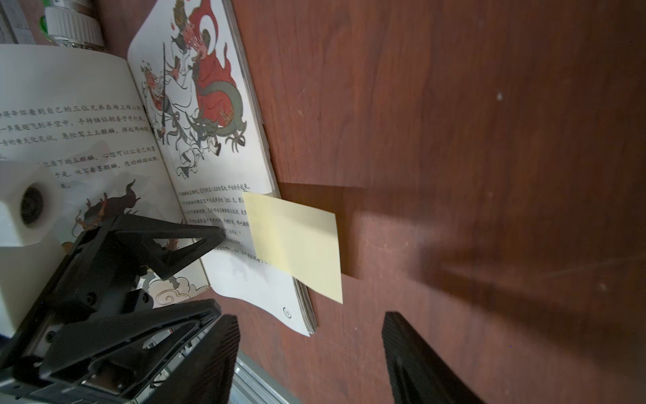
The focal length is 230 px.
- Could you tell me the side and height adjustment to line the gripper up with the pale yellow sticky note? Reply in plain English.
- I'd say 0.5 in left and 0.1 in up.
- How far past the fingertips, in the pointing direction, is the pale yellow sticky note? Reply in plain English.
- Approximately 2.3 in.
